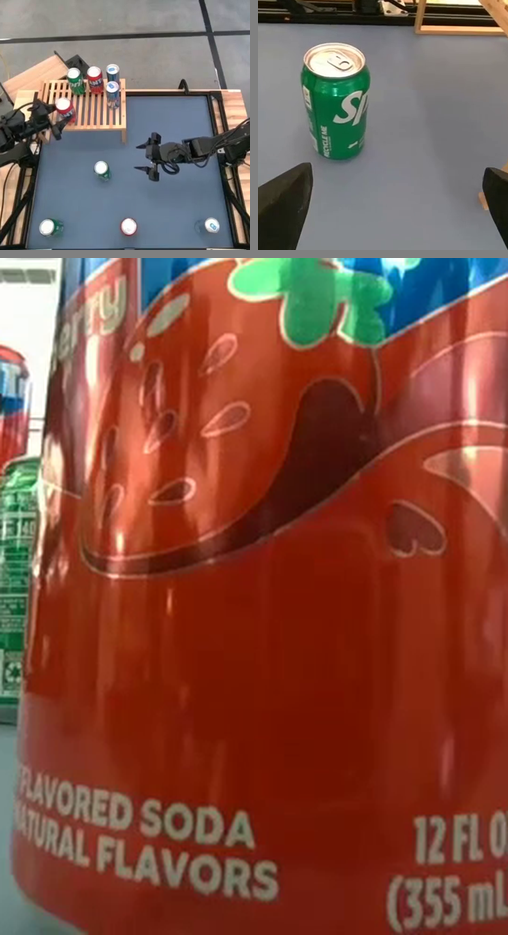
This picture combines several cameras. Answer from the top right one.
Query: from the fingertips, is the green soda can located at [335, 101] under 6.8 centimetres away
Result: no
